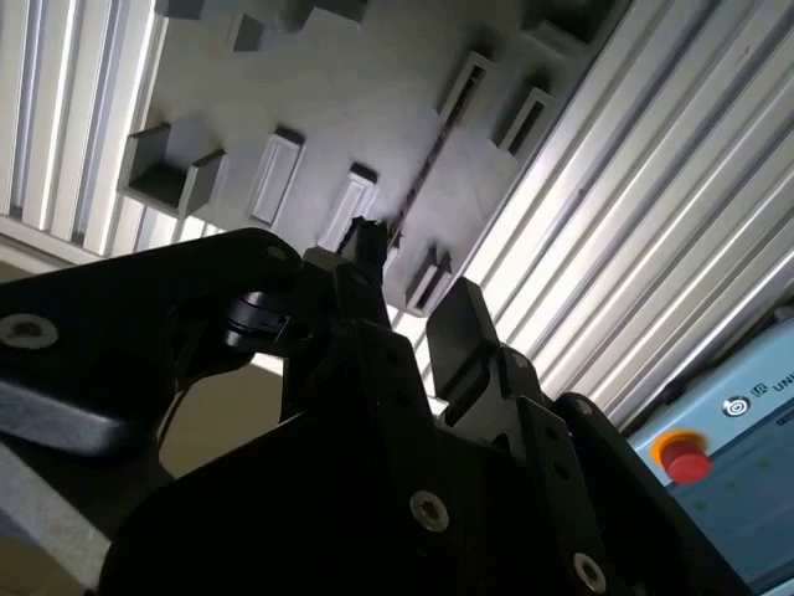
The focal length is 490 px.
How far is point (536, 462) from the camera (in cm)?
8.2
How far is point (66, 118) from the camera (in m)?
0.289
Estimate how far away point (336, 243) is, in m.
0.303
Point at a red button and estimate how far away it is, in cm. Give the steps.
Pixel: (685, 462)
Opposite edges: (675, 441), (695, 481)
Size in pixels = √((695 − 675)² + (481 − 441)²) = 45 px
Actual size ≈ 2.9 cm
Depth = focal length × actual size / size in pixels = 490 × 2.9 / 45 = 31.6 cm
